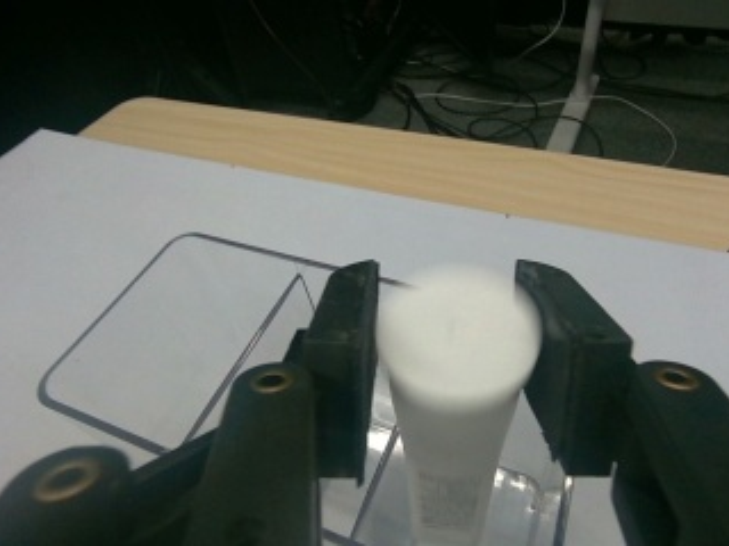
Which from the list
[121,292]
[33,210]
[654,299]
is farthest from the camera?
[33,210]

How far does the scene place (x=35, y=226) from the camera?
34.5cm

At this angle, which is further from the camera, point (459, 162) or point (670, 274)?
point (459, 162)

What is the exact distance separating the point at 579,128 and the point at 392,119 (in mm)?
550

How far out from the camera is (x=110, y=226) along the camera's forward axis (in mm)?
334

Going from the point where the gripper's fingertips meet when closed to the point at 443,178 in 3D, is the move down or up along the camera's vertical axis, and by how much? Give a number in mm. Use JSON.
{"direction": "up", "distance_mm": 74}

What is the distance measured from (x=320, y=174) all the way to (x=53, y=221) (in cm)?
18.1

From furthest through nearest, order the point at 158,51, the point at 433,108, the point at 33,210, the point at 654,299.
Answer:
the point at 433,108 → the point at 158,51 → the point at 33,210 → the point at 654,299

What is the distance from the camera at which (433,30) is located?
5.860 ft

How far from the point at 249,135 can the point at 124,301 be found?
0.196 m

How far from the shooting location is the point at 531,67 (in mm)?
1617

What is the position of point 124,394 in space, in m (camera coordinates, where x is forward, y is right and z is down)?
(0.243, -0.113, 0.058)

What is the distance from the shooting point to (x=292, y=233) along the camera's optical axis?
12.01 inches

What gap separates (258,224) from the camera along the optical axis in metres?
0.315

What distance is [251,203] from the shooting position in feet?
1.085

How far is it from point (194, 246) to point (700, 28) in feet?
4.866

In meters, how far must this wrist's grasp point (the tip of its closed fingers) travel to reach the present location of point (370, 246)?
0.178

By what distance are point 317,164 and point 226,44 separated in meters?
1.162

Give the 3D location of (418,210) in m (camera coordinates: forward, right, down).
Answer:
(0.303, 0.033, -0.038)

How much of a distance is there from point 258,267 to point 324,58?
1.260 metres

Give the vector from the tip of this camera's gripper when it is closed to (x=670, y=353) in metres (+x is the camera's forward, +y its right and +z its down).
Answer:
(0.100, 0.120, 0.030)

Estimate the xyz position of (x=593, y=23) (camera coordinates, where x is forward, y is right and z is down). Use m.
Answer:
(1.285, 0.618, -0.674)

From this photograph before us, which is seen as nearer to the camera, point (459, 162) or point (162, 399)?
point (162, 399)

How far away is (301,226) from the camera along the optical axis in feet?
1.011

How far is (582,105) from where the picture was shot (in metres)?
1.393

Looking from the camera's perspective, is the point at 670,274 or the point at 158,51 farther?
the point at 158,51

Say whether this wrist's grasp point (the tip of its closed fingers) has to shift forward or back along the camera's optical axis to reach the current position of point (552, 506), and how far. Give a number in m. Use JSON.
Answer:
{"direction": "forward", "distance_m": 0.067}
